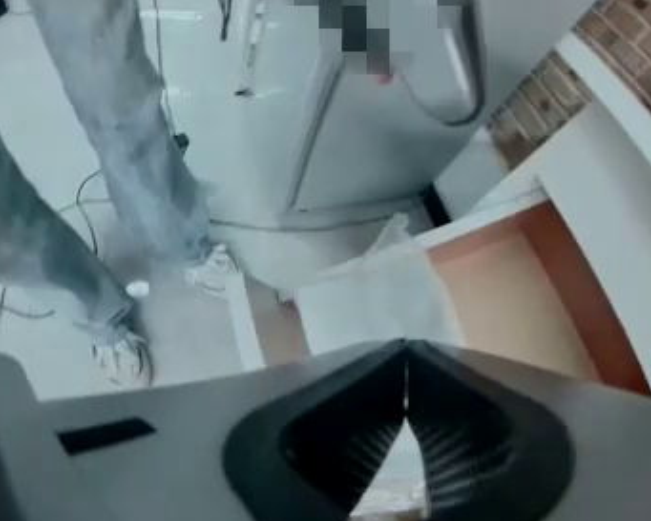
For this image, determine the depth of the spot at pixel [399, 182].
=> 34.7 in
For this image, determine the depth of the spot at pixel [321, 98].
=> 17.4 in
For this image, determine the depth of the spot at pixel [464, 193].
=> 35.8 in
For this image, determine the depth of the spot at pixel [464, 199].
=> 36.0 in
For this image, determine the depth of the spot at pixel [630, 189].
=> 4.3 in
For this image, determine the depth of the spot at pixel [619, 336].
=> 8.2 in
